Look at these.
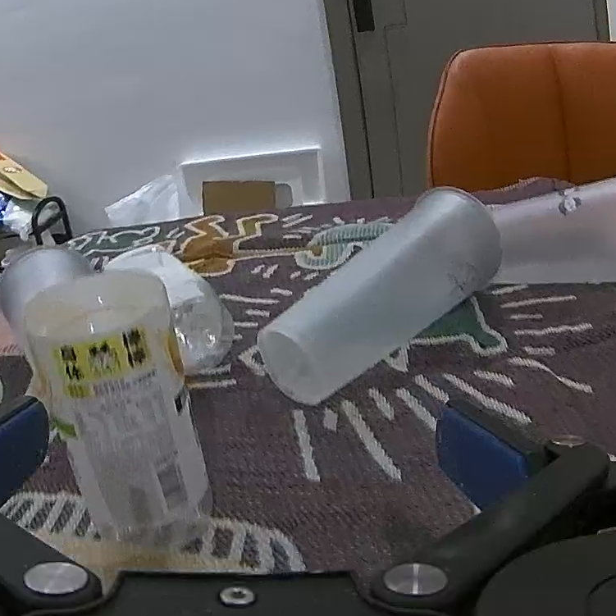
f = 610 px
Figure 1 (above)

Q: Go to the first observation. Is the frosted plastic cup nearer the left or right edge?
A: right
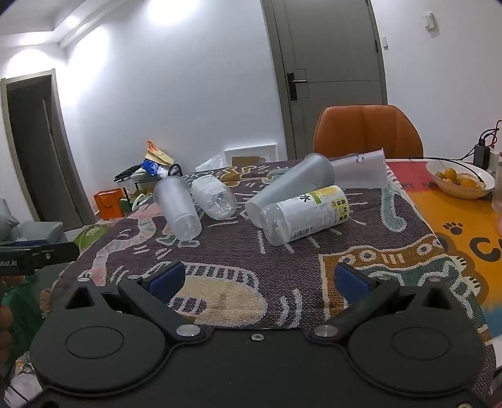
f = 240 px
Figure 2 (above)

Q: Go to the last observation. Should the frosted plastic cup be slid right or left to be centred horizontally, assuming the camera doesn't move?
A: right
